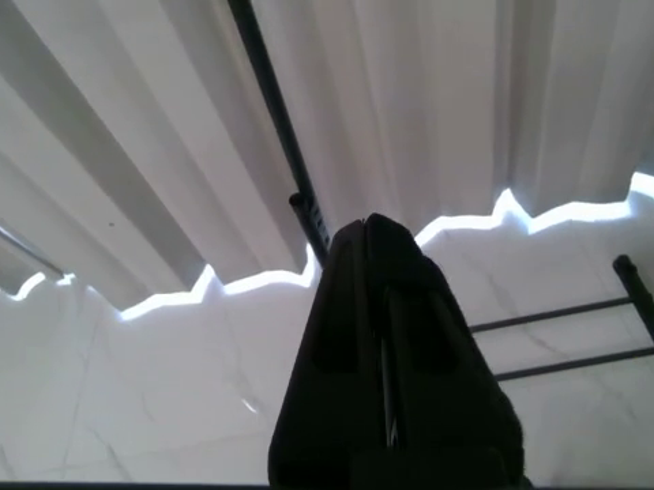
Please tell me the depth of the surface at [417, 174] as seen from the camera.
about 4.3 feet
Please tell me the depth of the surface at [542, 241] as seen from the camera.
about 4.4 feet
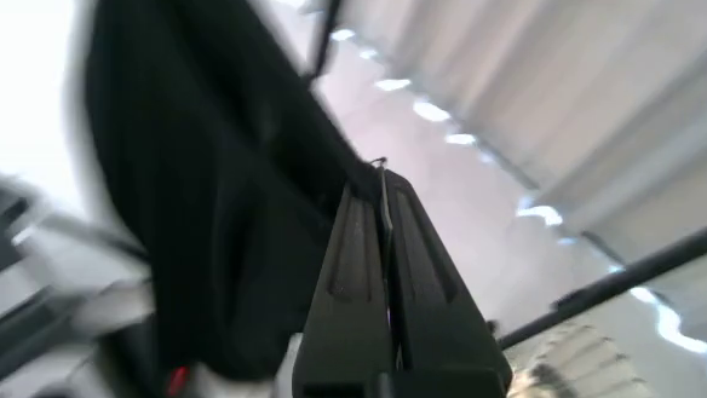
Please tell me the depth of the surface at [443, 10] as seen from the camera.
about 4.4 feet
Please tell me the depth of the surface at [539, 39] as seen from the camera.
about 3.8 feet
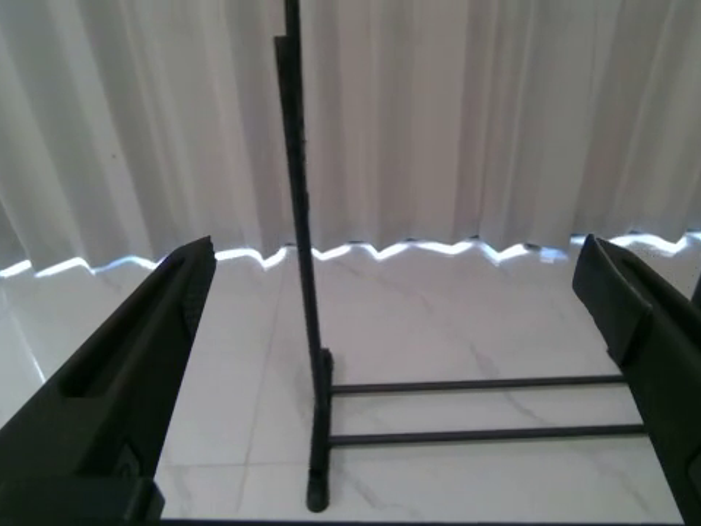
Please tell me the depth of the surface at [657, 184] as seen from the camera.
about 4.9 feet
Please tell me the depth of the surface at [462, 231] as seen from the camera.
about 5.2 feet
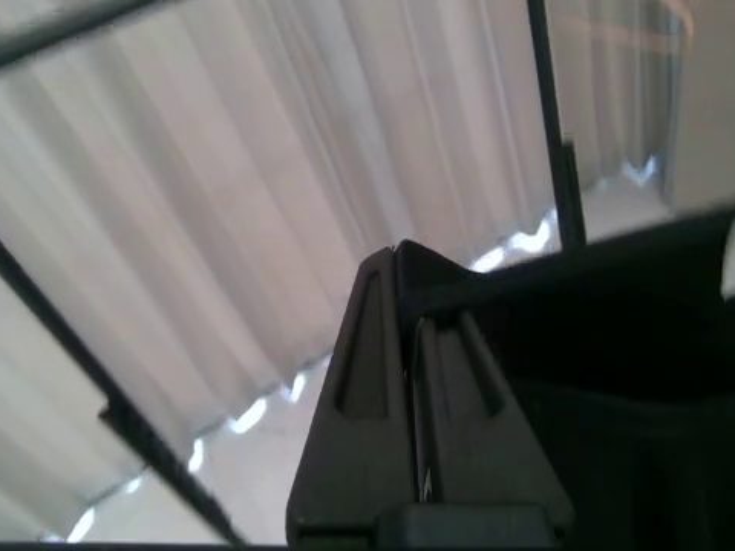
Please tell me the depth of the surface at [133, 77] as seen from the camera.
about 3.2 feet
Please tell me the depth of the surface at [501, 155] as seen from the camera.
about 5.1 feet
